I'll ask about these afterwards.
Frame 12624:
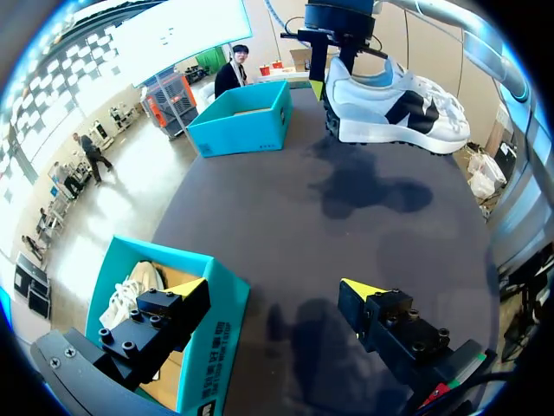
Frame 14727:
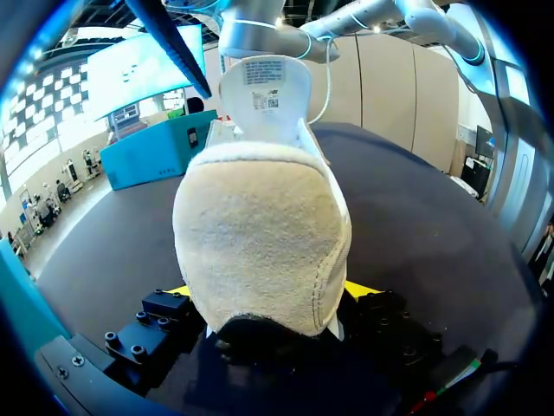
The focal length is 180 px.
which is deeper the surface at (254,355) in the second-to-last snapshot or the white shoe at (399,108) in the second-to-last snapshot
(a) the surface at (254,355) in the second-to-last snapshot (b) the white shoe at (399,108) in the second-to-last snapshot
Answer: a
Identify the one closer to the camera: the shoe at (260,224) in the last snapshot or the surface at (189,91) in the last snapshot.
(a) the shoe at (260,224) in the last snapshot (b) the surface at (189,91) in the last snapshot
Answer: a
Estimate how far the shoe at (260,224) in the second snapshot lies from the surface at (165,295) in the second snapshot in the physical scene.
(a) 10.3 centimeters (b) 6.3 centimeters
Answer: b
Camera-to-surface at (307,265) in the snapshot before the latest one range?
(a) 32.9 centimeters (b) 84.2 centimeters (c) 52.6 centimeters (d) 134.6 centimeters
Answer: a
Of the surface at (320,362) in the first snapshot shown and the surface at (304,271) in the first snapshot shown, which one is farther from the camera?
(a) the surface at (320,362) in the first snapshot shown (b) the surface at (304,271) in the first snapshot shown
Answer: b
